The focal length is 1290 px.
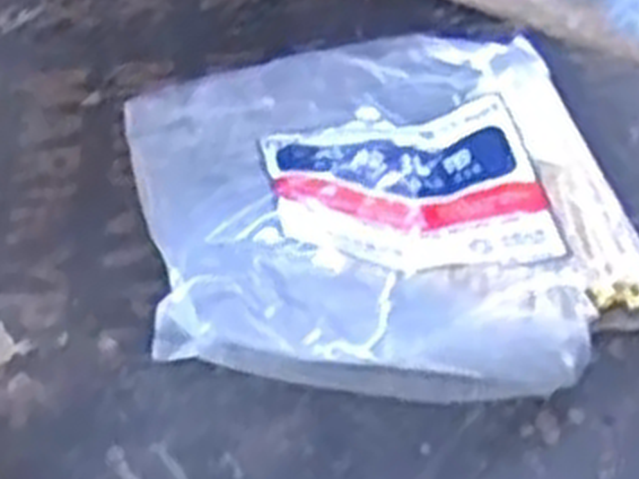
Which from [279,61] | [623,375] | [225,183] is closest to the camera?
[623,375]

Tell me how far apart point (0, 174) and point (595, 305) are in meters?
0.284

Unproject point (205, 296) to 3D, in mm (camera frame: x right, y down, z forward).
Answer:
(-40, 20, 448)

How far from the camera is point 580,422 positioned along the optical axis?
47.8 centimetres

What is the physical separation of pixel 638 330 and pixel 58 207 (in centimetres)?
26.0

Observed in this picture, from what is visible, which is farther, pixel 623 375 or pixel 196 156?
pixel 196 156

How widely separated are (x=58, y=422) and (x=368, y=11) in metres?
0.309

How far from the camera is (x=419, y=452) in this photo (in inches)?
18.59

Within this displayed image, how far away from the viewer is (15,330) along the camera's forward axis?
0.527 metres

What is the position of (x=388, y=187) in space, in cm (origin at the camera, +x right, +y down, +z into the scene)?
(2.9, -2.2, 55.3)

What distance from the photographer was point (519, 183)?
0.549 meters

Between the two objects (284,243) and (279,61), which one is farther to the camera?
(279,61)

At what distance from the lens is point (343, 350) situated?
0.451 m

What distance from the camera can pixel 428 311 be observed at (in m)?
0.491

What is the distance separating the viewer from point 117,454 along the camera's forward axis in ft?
1.570

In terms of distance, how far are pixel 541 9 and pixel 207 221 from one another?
0.265 meters

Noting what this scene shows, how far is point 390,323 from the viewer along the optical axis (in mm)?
476

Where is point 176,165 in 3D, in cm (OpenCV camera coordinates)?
(-6.5, -3.3, 58.3)

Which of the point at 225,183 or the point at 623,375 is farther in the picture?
the point at 225,183

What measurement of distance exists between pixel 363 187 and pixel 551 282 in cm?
8.9

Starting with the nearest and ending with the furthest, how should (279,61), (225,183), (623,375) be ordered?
(623,375) → (225,183) → (279,61)

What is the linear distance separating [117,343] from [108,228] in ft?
0.234

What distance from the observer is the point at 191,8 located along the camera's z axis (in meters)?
0.714
